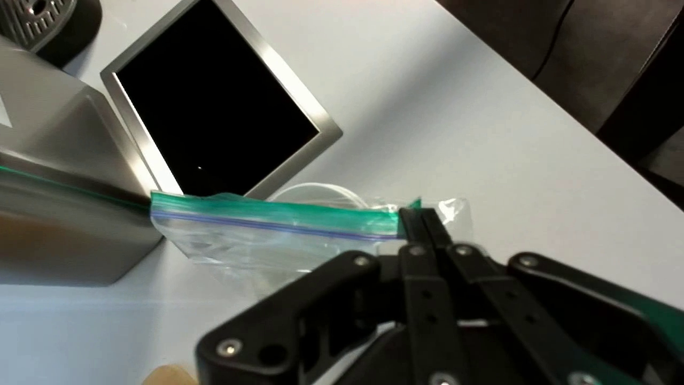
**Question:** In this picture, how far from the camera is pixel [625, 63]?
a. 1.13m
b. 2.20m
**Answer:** a. 1.13m

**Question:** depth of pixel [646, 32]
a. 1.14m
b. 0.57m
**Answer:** a. 1.14m

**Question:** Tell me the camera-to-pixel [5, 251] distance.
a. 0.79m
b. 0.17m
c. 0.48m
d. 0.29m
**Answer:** d. 0.29m

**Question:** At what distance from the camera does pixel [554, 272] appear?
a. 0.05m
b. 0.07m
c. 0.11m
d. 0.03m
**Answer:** c. 0.11m

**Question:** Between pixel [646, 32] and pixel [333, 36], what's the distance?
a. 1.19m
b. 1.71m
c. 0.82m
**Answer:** a. 1.19m

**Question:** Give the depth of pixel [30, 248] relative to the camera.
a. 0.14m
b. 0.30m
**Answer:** b. 0.30m

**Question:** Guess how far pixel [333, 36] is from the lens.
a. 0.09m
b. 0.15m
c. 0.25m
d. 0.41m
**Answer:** d. 0.41m

